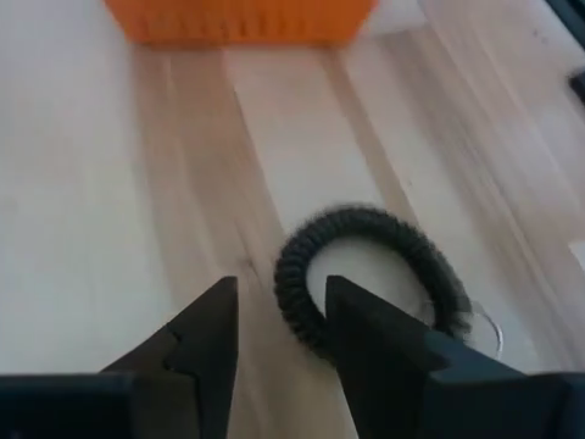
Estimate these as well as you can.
How far is the orange basket at (160, 22) from me, looking through this camera? In cm, please.

14.5

How much should the claw move across and up or down to aim at the orange basket at (160, 22)? In cm, please. Use signs: + is right and up.

-4.4, 7.5

